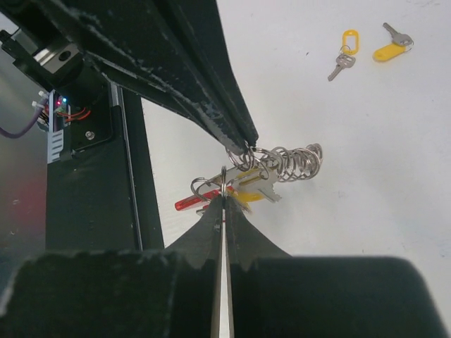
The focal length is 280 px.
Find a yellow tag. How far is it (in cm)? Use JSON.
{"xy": [384, 54], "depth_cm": 39.0}
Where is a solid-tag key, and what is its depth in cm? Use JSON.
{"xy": [345, 61], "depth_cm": 40.0}
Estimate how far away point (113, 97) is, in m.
0.454
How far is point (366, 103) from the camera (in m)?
0.371
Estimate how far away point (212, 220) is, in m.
0.108
